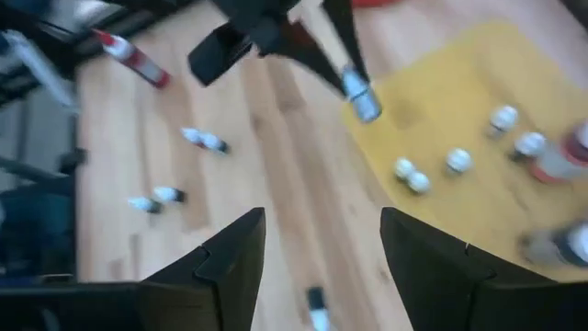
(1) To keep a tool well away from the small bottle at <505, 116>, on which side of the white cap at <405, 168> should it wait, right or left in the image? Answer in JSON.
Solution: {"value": "left"}
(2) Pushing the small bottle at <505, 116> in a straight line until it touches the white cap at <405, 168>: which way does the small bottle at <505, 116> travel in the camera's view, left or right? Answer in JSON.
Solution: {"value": "left"}
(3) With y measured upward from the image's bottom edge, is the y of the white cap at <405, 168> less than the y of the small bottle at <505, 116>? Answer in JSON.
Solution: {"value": "yes"}
